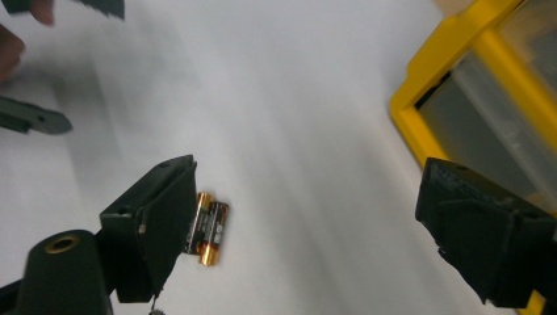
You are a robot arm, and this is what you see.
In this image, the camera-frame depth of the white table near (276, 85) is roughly 291 mm.
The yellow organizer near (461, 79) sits 197 mm from the camera.
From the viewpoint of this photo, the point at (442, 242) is 84 mm away.
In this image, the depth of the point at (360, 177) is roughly 264 mm.
